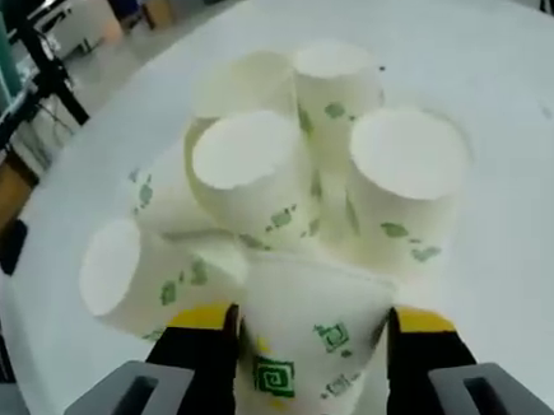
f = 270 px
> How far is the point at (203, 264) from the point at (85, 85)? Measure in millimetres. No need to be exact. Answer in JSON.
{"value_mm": 5229}
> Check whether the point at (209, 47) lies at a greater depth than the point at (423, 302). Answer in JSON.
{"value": true}
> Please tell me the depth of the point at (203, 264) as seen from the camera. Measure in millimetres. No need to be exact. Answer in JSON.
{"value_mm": 149}
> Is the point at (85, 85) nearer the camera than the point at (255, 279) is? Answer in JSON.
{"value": false}
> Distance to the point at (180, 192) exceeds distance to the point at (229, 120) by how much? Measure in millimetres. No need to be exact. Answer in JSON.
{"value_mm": 21}
